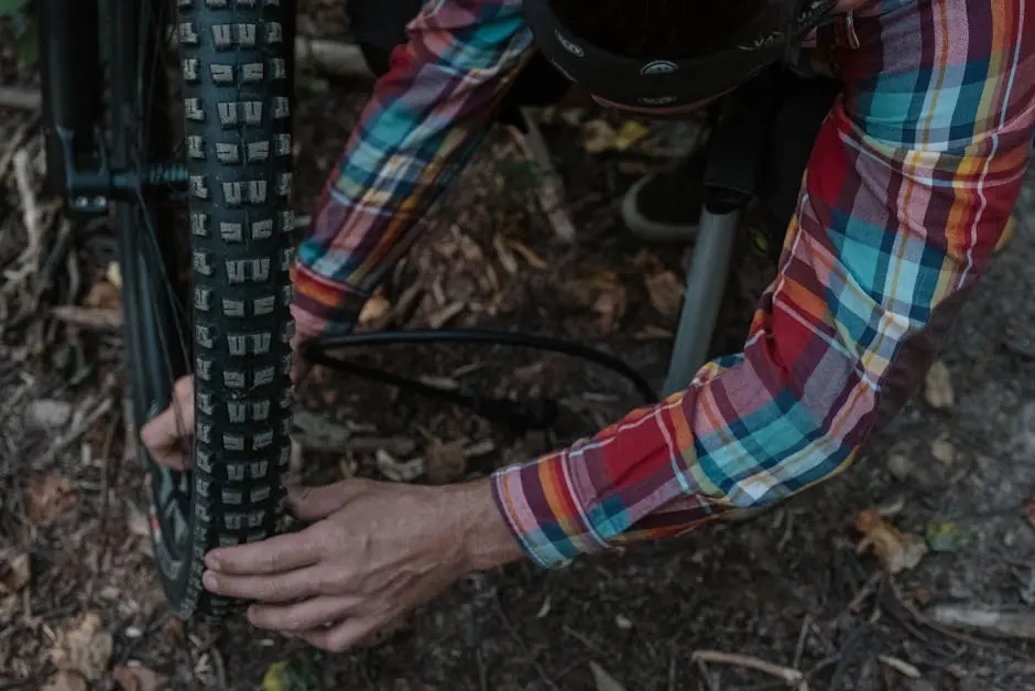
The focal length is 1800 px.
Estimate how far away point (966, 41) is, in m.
1.04
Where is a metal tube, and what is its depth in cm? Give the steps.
Pixel: (701, 297)
Edges: (675, 391), (723, 215)
Size in the image = sqrt((723 - 675)**2 + (391 - 215)**2) = 182 px
True size ~ 14.1 cm
Distance = focal length * true size / size in the image = 1800 * 14.1 / 182 = 139.5 cm
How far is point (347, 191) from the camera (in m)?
1.30
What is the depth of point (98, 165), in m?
1.40
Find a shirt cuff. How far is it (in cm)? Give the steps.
Pixel: (544, 511)
Edges: (512, 466), (575, 557)
Size in the image = sqrt((575 - 512)**2 + (557 - 466)**2) = 111 px
True size ~ 7.2 cm
Distance = focal length * true size / size in the image = 1800 * 7.2 / 111 = 116.8 cm
